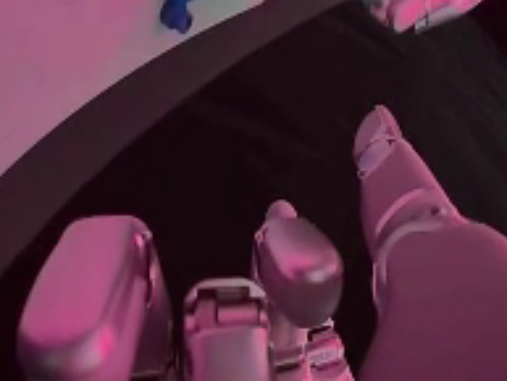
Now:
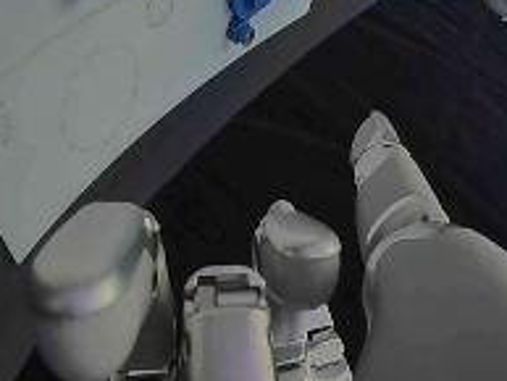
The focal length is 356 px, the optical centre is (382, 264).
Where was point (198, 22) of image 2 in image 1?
[123, 2]
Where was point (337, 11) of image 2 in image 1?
[297, 4]
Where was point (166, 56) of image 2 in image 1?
[82, 40]
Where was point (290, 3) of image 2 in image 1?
out of view
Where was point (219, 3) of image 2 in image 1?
out of view
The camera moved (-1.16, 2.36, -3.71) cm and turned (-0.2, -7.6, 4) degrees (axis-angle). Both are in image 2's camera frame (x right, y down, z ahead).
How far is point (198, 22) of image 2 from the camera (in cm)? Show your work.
In image 1: (123, 2)
Lens distortion: too large to triangulate
Estimated depth ~ 22.8 cm
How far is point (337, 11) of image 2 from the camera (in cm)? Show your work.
In image 1: (297, 4)
Lens distortion: too large to triangulate
Estimated depth ~ 51.2 cm
